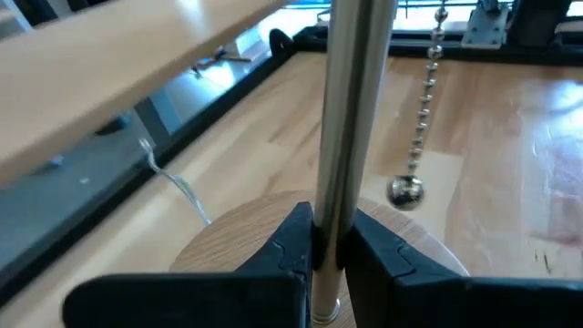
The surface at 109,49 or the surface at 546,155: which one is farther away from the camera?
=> the surface at 109,49
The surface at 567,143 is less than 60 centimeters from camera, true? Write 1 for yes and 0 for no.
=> 1
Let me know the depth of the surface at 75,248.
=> 28.9 centimeters
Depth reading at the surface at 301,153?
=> 35.6 centimeters
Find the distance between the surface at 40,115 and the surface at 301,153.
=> 35.0 centimeters
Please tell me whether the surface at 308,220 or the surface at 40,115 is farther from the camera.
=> the surface at 40,115
